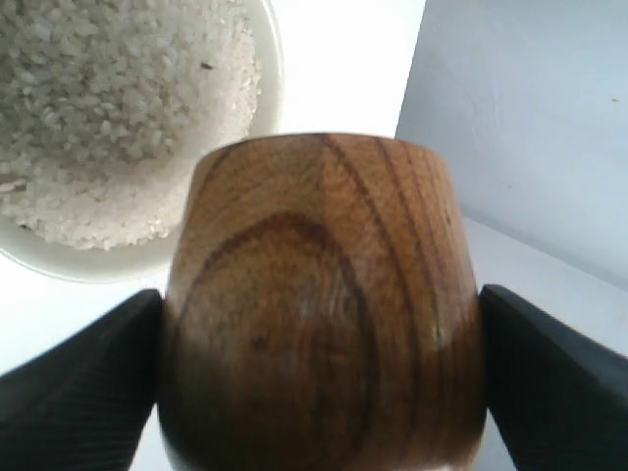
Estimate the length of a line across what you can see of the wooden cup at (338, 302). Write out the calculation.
Physical span: about 6.2 cm
Opposite edges: (166, 302), (477, 302)
Span in pixels = 477 - 166 = 311 px
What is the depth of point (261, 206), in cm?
8.8
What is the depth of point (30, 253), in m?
0.152
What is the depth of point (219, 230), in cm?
9.1
